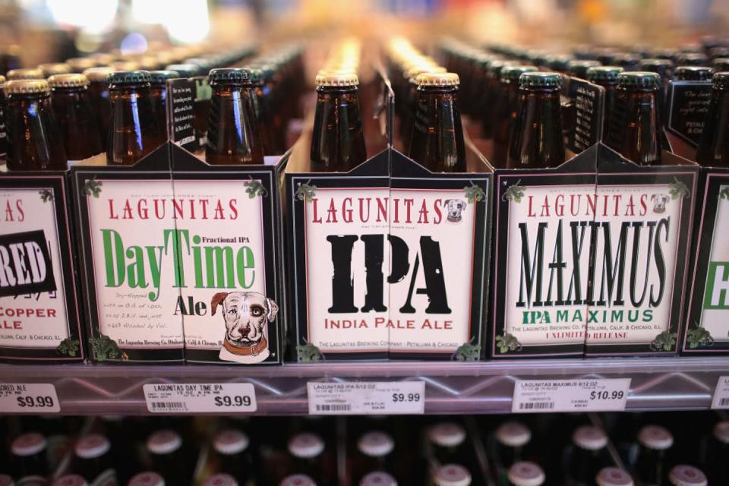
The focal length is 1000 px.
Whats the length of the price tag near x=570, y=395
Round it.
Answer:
Around 7 cm.
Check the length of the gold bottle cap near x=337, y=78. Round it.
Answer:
Around 3 cm.
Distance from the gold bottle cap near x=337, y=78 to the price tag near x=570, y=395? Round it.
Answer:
Around 26 cm.
